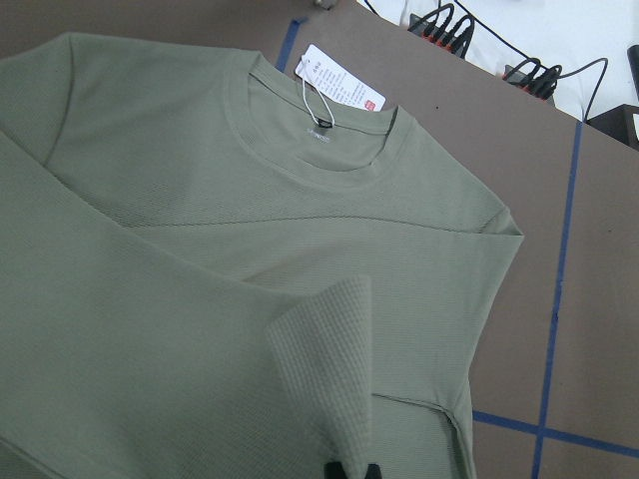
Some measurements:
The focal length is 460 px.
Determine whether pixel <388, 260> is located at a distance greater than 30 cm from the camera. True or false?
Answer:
true
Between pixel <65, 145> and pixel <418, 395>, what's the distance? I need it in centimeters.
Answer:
39.4 cm
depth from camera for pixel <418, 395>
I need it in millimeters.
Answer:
462 mm
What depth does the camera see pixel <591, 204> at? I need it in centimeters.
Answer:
60.3 cm
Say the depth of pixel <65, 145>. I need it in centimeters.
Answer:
38.1 cm
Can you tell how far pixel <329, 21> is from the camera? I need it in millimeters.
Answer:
500 mm
